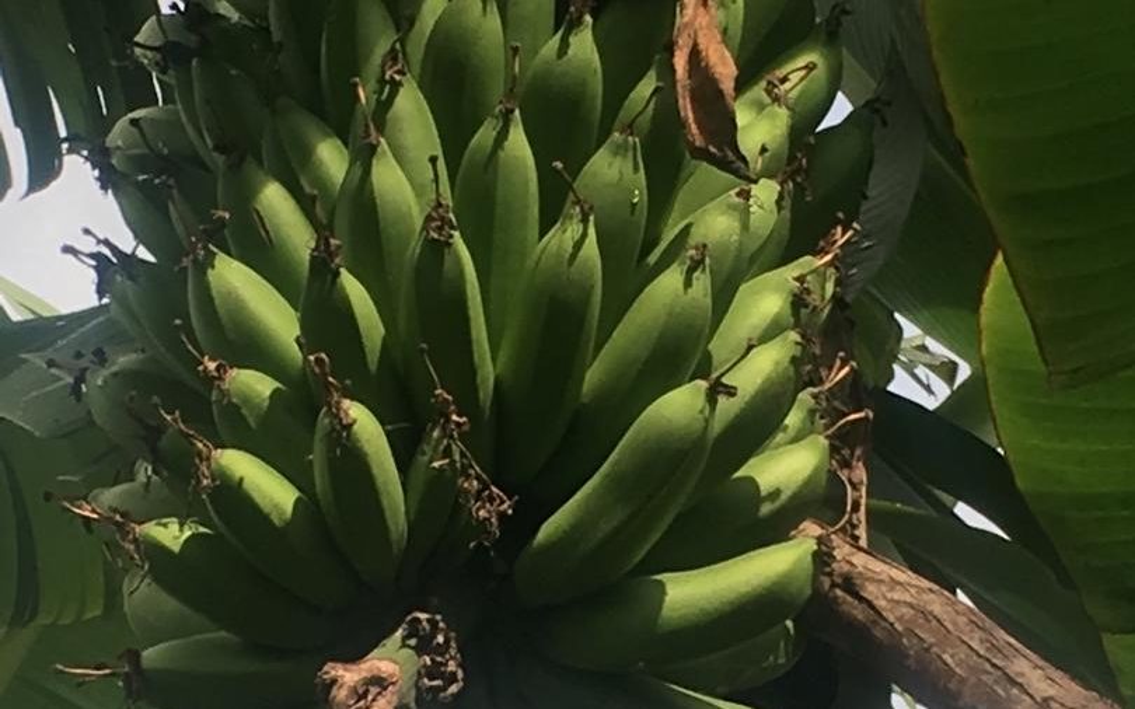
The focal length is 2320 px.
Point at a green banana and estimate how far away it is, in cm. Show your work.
Position in the image: (499, 208)
Edge pixels: (496, 350), (513, 56)
Size in the image = sqrt((513 - 496)**2 + (350 - 56)**2) = 294 px
Actual size ~ 13.2 cm
Depth = focal length * actual size / size in the image = 2320 * 13.2 / 294 = 104.2 cm
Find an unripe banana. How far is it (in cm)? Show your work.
Position in the image: (547, 345)
Edge pixels: (513, 485), (583, 202)
Size in the image = sqrt((583 - 513)**2 + (485 - 202)**2) = 292 px
Actual size ~ 12.8 cm
Depth = focal length * actual size / size in the image = 2320 * 12.8 / 292 = 101.7 cm
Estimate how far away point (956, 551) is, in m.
1.249
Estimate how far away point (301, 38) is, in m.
1.164
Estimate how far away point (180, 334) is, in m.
1.091
